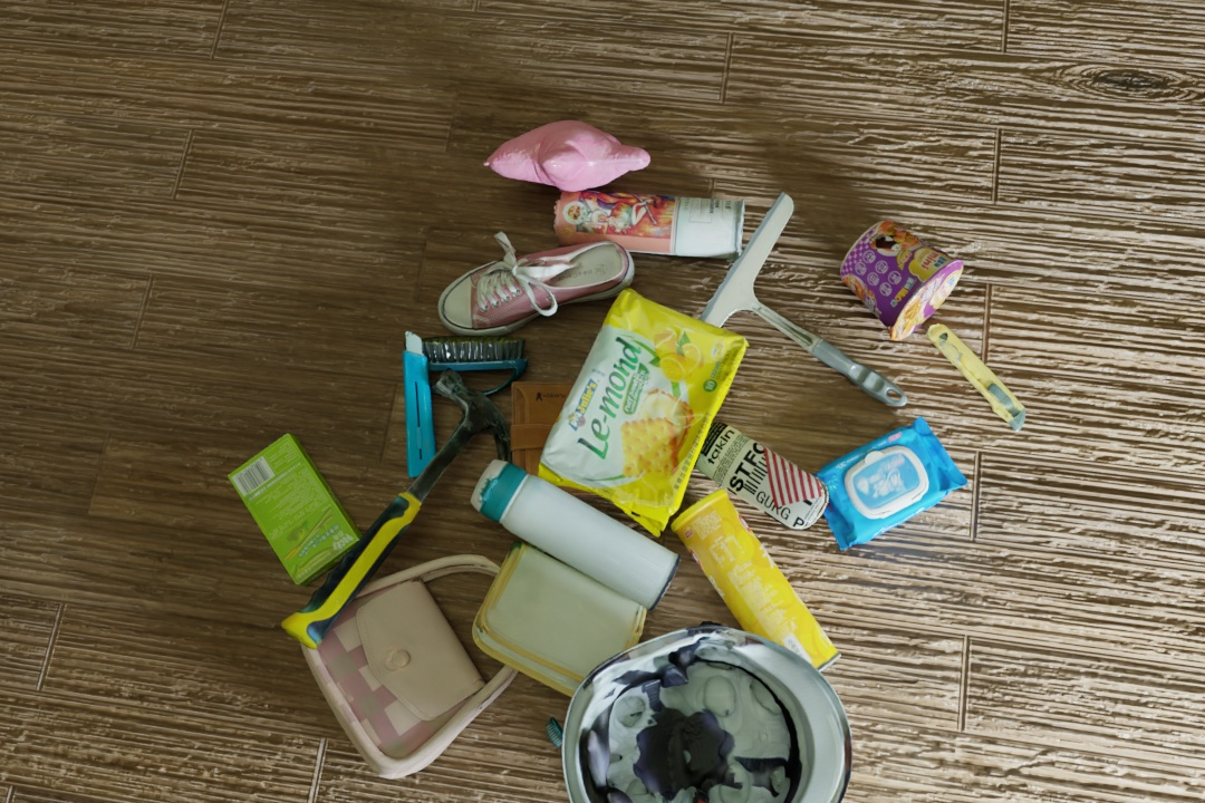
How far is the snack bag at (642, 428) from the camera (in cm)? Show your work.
Edge pixels: (680, 312), (600, 497)
Actual size parallel to the image plane ≈ 21.8 cm
Size in pixels = √((680 − 600)² + (497 − 312)²) = 202 px
Focal length ≈ 1020 px
Depth = focal length × actual size ÷ size in pixels = 1020 × 21.8 ÷ 202 = 110.1 cm
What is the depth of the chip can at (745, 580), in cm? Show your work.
Edge pixels: (701, 499), (822, 671)
Actual size parallel to the image plane ≈ 22.1 cm
Size in pixels = √((822 − 701)² + (671 − 499)²) = 210 px
Depth = focal length × actual size ÷ size in pixels = 1020 × 22.1 ÷ 210 = 107.3 cm
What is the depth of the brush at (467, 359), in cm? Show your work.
Edge pixels: (426, 364), (526, 366)
Actual size parallel to the image plane ≈ 11.5 cm
Size in pixels = √((526 − 426)² + (366 − 364)²) = 100 px
Depth = focal length × actual size ÷ size in pixels = 1020 × 11.5 ÷ 100 = 117.3 cm
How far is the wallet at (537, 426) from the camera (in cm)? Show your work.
Edge pixels: (539, 381), (536, 474)
Actual size parallel to the image plane ≈ 10.4 cm
Size in pixels = √((539 − 536)² + (474 − 381)²) = 93 px
Depth = focal length × actual size ÷ size in pixels = 1020 × 10.4 ÷ 93 = 114.1 cm
